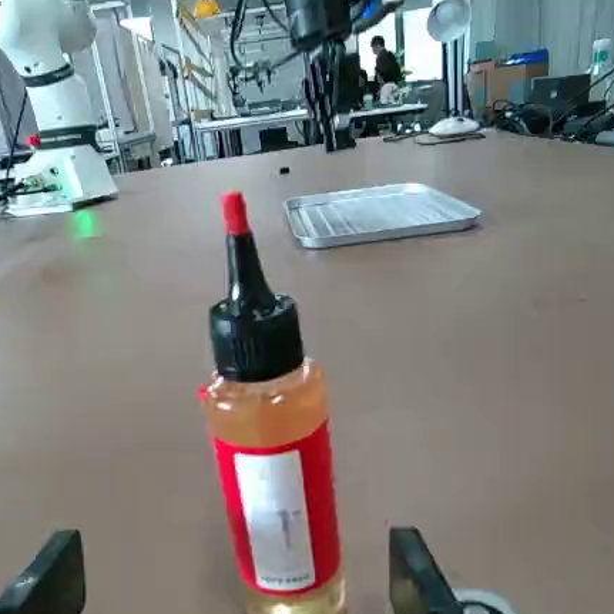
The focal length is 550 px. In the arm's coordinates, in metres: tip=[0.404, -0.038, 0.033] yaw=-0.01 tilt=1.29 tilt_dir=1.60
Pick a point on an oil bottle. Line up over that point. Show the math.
Oil bottle: at (269, 480)
Going straight down, the gripper lands at: (240, 533)
Offset right in the picture: about 0.011 m
Offset up in the picture: about -0.008 m, ignoring height (the point only appears above the landing spot because of the viewpoint)
Picture right, in the arm's axes = (cos(yaw), sin(yaw)) = (cos(-0.01), sin(-0.01)) = (1.000, -0.010)
Picture up, in the arm's axes = (-sin(yaw), cos(yaw)) = (0.010, 1.000)
Move = offset right * picture right + offset up * picture up = 0.011 * (1.000, -0.010) + (-0.008) * (0.010, 1.000) = (0.011, -0.008) m
Goal = tip + move = (0.404, -0.038) + (0.011, -0.008) = (0.415, -0.046) m
Distance to move = sqrt(0.011^2 + (-0.008)^2) = 0.014 m
Lined up before the move (within 0.02 m)? 0.014 < 0.02, so yes
